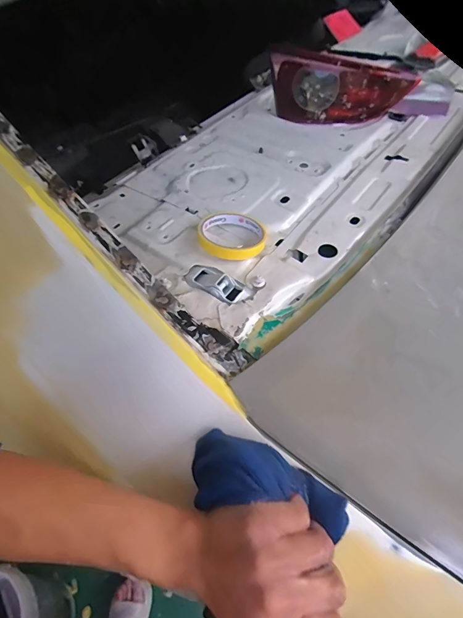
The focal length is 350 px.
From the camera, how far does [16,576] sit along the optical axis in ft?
2.982

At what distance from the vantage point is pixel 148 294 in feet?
1.206

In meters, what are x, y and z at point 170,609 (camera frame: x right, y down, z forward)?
(-0.184, 0.905, 1.052)

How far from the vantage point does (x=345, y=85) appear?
0.626 meters

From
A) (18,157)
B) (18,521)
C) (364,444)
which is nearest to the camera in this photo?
(18,521)

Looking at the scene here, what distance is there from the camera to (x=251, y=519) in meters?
0.248

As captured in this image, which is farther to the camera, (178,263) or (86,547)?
(178,263)

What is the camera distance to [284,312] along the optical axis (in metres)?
0.390

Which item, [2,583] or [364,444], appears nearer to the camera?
[364,444]

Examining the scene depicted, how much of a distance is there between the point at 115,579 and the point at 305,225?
1237 mm

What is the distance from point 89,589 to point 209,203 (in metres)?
1.238

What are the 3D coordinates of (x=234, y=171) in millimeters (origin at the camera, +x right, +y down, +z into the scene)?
(4, -215, 545)

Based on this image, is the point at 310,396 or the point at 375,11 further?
the point at 375,11

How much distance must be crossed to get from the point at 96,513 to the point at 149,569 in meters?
0.058

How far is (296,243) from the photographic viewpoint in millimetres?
461

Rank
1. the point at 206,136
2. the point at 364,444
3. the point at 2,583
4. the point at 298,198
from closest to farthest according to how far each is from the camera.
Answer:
the point at 364,444, the point at 298,198, the point at 206,136, the point at 2,583

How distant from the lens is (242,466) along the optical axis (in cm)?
27.7

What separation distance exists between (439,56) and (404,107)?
0.734 feet

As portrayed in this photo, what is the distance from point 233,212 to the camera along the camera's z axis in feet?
1.610

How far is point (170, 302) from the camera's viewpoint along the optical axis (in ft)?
1.213

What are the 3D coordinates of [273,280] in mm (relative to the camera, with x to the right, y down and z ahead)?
(49, -33, 413)

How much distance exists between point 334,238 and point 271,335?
0.171m

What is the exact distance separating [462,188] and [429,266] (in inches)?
6.04
